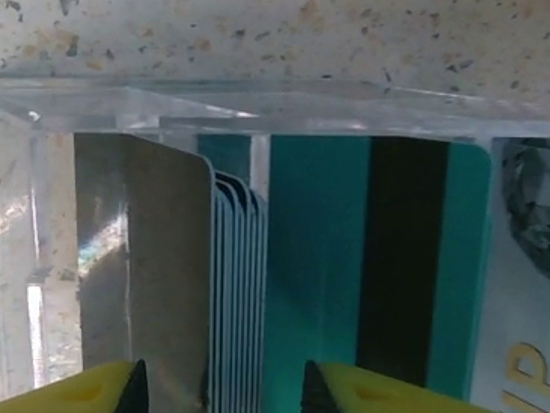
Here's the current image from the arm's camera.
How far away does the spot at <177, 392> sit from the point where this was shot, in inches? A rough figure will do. 4 inches
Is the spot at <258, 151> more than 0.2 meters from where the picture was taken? nope
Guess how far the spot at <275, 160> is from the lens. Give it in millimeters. 92 millimeters
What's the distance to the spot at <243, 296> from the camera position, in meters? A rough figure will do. 0.09 meters
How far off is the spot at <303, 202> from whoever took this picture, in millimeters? 94 millimeters
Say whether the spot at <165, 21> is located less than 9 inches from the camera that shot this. yep
